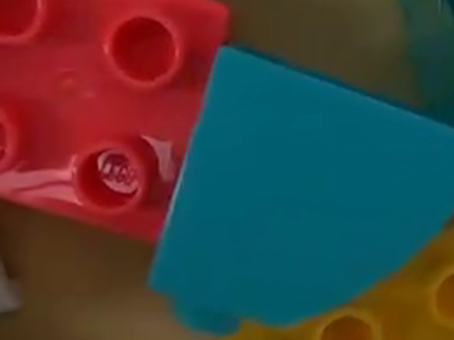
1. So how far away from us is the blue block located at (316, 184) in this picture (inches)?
3.3 in
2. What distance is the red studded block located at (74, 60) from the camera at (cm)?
8.7 cm
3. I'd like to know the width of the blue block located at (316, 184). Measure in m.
0.030 m
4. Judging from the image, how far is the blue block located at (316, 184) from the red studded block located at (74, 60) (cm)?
3.5 cm
